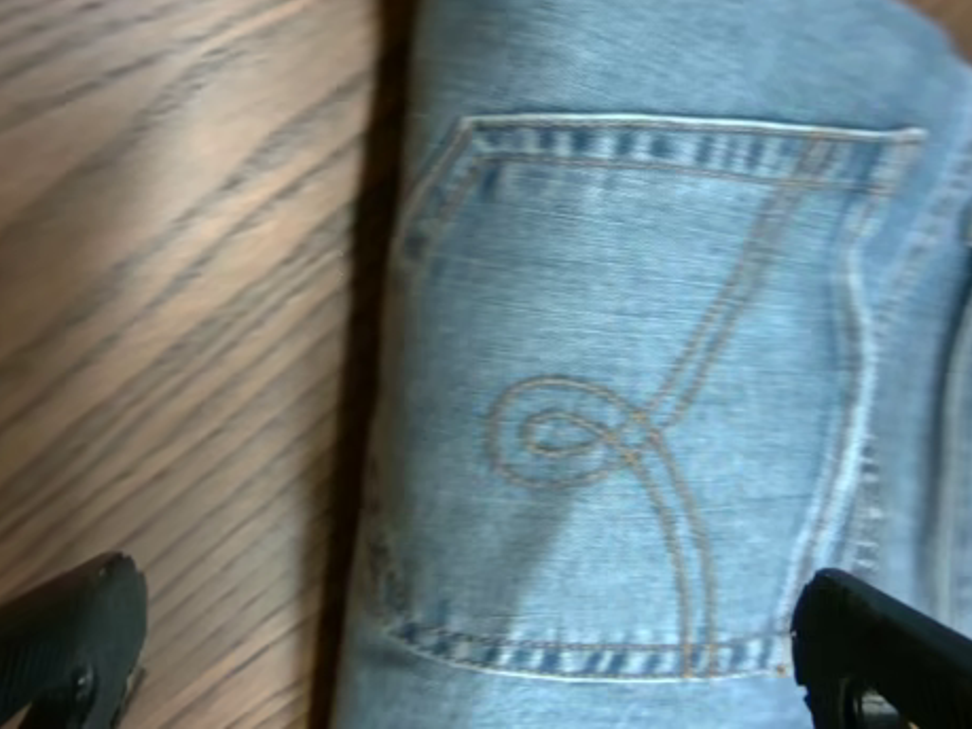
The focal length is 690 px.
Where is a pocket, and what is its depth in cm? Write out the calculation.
Position in the image: (625, 380)
Opposite edges: (605, 676), (665, 120)
Size in the image = sqrt((665 - 605)**2 + (676 - 120)**2) = 559 px
Physical size ~ 11.9 cm
Distance = focal length * physical size / size in the image = 690 * 11.9 / 559 = 14.7 cm
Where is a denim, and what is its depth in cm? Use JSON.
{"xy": [748, 227], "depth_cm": 14.2}
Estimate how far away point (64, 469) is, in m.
0.141
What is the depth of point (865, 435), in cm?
17.2
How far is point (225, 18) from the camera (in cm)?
13.6
